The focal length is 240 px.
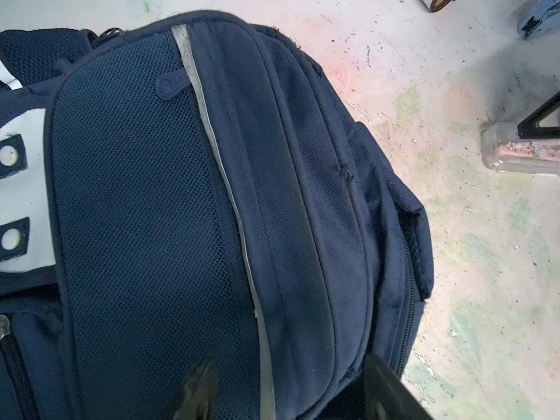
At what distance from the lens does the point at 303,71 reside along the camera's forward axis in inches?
6.25

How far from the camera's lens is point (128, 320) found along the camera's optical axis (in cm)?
13.7

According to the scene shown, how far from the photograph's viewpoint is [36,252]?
0.168 metres

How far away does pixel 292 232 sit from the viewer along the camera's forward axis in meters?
0.134

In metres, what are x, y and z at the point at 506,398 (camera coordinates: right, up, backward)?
(0.213, -0.164, -0.199)

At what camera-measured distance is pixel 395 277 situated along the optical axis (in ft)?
0.519

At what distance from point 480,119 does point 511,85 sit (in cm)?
6.4

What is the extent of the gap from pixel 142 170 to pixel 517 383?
36.0 cm

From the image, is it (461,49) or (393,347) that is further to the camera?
(461,49)

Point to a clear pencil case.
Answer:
(550, 156)

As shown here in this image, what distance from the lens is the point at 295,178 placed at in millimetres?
136

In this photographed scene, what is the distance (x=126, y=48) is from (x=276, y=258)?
16.5 cm

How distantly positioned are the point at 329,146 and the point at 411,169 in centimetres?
15.8

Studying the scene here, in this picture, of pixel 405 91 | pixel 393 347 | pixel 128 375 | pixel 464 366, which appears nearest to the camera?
pixel 128 375

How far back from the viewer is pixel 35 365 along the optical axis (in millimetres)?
152

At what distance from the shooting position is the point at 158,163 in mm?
151

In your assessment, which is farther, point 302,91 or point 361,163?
point 361,163

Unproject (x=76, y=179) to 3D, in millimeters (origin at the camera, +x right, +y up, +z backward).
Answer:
(-129, 18, -157)
